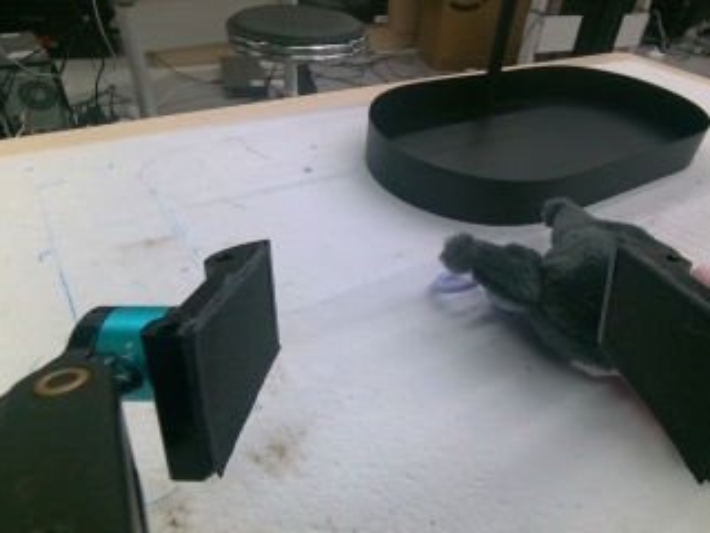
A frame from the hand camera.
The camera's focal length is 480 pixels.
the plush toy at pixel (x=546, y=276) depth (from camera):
7.1 inches
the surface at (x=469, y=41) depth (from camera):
93.5 inches
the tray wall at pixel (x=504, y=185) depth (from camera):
10.2 inches
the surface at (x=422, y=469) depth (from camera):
6.3 inches
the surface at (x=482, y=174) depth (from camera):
12.7 inches
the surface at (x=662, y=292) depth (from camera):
3.3 inches
